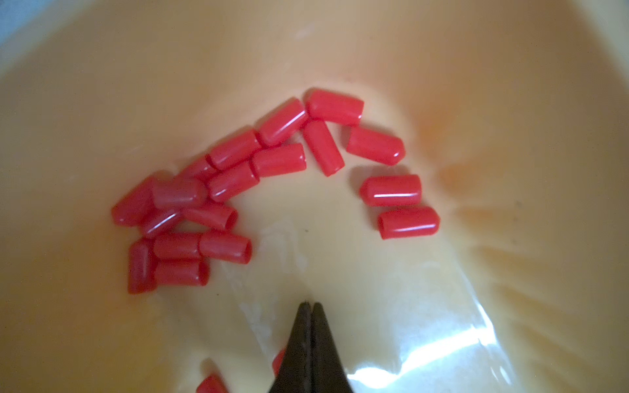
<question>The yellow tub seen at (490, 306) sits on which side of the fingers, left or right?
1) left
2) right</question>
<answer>2)</answer>
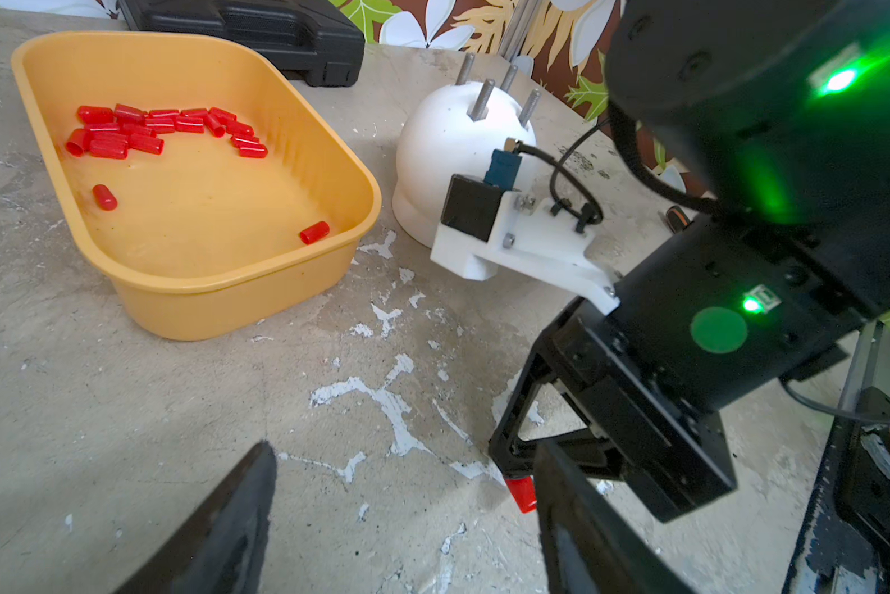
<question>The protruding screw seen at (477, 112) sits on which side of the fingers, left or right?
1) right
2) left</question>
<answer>1)</answer>
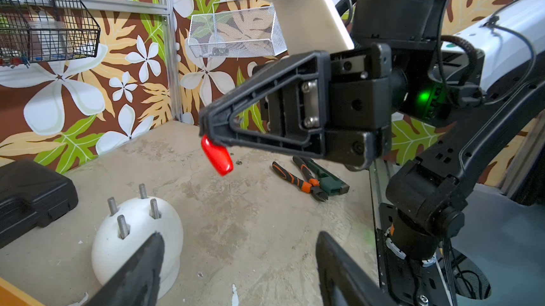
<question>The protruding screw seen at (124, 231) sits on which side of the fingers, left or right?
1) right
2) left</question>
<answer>2)</answer>
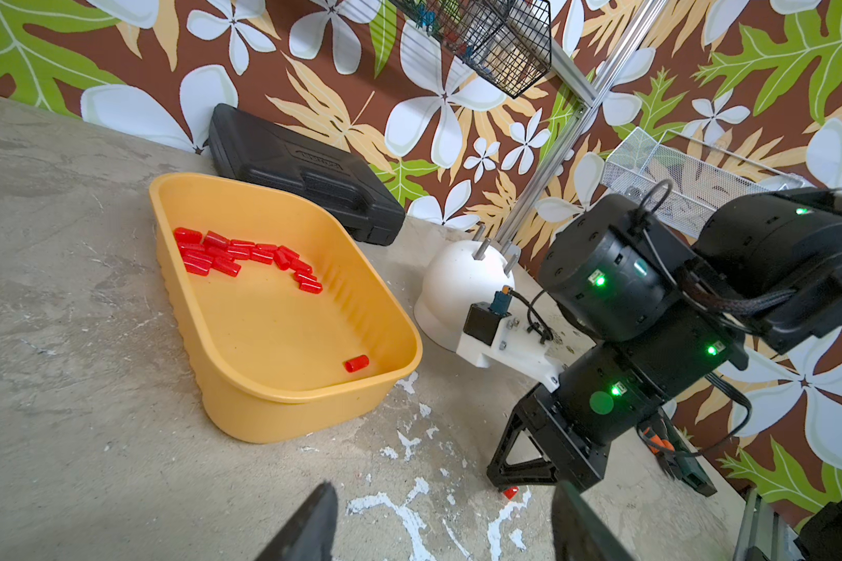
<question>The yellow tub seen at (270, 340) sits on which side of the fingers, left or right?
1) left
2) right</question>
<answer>1)</answer>
